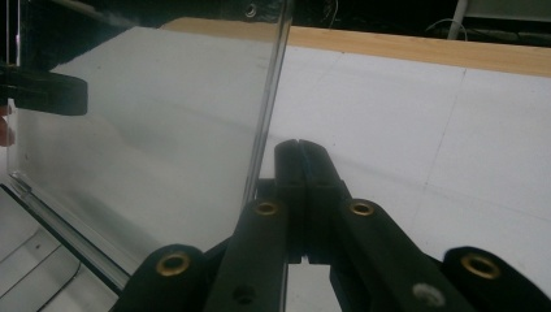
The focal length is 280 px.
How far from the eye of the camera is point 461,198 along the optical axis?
17.0cm

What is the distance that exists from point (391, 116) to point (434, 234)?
0.352 feet

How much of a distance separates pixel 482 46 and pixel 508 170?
21.1cm

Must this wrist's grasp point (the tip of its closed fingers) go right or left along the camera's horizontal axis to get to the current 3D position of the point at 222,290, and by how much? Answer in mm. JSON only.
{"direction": "left", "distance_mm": 18}

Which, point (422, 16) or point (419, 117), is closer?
point (419, 117)

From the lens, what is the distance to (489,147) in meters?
0.194

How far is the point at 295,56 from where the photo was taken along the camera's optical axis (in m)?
0.330

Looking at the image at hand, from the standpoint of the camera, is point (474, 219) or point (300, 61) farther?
point (300, 61)

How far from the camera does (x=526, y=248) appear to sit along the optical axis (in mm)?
145

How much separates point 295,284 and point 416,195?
9.3cm

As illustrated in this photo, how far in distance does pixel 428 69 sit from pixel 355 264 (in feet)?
0.882

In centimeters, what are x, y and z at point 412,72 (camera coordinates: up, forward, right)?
(8.1, 27.1, 13.3)

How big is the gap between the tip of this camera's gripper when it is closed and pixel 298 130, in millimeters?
129

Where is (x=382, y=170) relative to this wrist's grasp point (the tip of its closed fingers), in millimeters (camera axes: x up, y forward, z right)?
(-4, 82, 65)

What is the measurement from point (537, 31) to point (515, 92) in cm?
137.9

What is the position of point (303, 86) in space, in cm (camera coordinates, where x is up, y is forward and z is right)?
(7.0, 28.4, 2.9)

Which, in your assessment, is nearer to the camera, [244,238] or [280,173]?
[244,238]

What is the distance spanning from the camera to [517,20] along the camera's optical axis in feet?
3.861

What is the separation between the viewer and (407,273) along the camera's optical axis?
5.1 cm

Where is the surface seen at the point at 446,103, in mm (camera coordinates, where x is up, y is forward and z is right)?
(44, 233, 142)

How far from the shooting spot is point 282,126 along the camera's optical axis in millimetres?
244

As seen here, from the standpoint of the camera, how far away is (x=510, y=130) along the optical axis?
0.202 metres

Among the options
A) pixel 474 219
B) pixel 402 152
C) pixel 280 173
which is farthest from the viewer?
pixel 402 152

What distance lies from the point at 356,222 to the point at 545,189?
17.3 centimetres

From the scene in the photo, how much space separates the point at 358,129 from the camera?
0.746 feet

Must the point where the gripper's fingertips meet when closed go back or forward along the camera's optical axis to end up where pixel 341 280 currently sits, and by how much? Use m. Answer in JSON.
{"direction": "back", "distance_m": 0.043}

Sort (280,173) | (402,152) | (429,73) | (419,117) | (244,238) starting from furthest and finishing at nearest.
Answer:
(429,73) > (419,117) > (402,152) > (280,173) > (244,238)
